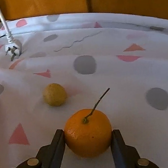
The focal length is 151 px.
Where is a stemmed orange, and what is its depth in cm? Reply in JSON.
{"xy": [88, 132], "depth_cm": 10.2}
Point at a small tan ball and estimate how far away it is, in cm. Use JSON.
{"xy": [54, 94], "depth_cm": 15.8}
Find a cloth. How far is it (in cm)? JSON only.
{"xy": [164, 74], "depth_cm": 16.5}
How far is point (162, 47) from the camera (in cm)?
21.6
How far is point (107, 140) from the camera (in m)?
0.11
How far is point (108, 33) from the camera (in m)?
0.25
